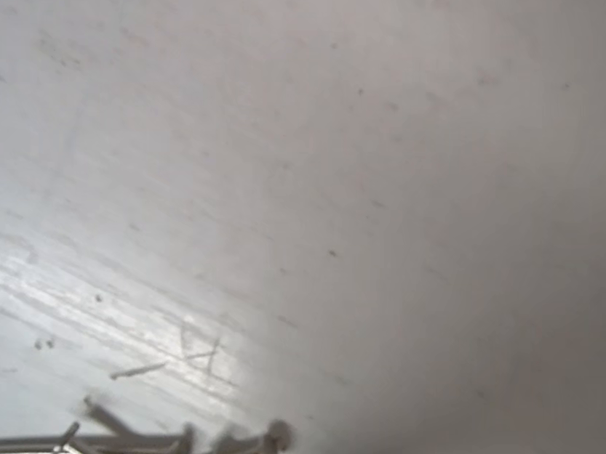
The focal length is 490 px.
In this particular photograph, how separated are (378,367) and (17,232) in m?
0.072

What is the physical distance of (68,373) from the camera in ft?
0.326

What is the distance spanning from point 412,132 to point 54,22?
0.062 metres

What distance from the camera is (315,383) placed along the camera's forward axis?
0.095 meters

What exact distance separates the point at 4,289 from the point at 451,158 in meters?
0.087

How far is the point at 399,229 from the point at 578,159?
33 millimetres

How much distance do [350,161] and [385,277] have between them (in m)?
0.021

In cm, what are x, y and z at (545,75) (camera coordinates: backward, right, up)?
(-8.3, 4.0, 2.3)

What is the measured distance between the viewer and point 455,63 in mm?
84

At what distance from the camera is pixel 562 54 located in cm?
8.2

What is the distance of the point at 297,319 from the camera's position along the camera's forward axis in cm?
9.3

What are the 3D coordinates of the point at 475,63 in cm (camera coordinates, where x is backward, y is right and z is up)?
(-8.4, 2.9, 2.5)

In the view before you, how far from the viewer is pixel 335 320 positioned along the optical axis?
9.3cm

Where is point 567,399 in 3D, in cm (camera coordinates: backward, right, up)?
(-9.1, 5.3, -3.2)

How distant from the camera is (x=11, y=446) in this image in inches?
4.07

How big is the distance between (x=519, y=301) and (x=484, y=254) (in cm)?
1.1

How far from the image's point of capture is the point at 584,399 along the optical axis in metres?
0.091

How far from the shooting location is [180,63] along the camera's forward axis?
0.088 meters
